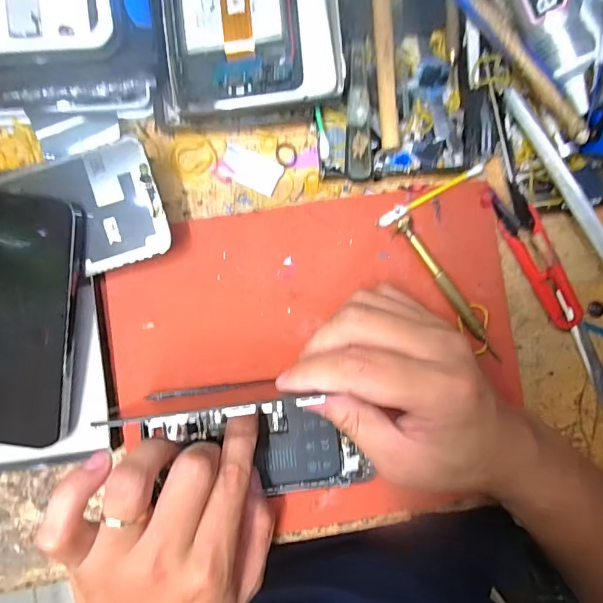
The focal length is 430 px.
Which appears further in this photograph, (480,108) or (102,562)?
(480,108)

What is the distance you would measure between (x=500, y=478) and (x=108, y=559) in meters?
0.195

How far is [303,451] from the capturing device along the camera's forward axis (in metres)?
0.265

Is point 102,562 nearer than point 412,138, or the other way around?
point 102,562

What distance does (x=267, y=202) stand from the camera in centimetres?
28.4

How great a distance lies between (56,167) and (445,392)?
0.247 m

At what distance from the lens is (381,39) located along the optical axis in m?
0.268

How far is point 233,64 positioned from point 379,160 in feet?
0.340

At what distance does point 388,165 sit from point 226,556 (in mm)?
246

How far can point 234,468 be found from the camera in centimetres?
23.0

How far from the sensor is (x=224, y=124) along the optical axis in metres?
0.283

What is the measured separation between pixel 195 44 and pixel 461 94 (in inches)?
6.53

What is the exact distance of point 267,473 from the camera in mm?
262

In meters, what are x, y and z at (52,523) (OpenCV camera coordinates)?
(-0.110, 0.098, 0.190)

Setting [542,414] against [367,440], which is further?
[542,414]

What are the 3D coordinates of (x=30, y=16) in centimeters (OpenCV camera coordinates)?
(-14.5, -15.3, 24.4)

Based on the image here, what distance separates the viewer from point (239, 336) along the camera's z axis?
0.903ft

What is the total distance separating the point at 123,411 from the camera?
0.267 metres

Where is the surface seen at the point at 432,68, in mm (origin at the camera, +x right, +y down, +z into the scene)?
(83, -147, 276)

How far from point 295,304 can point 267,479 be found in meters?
0.111

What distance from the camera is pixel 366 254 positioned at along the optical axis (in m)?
0.278
